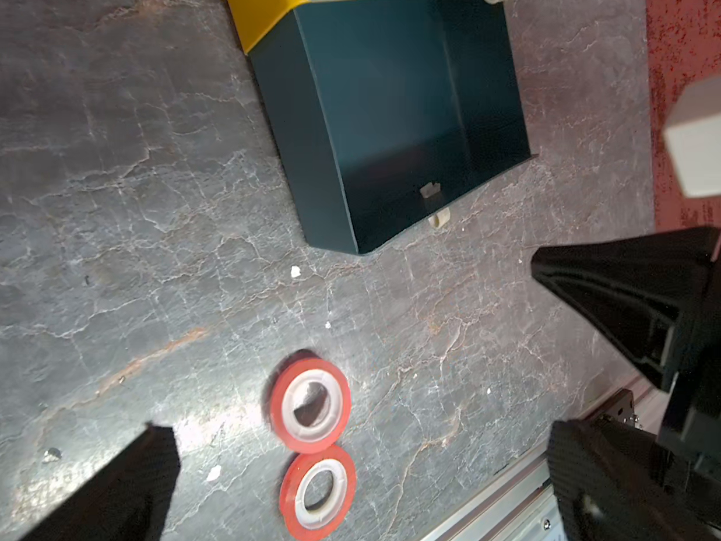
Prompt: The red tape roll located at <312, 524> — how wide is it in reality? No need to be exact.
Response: 5 cm.

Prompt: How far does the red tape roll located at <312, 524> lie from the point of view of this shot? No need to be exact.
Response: 25 cm.

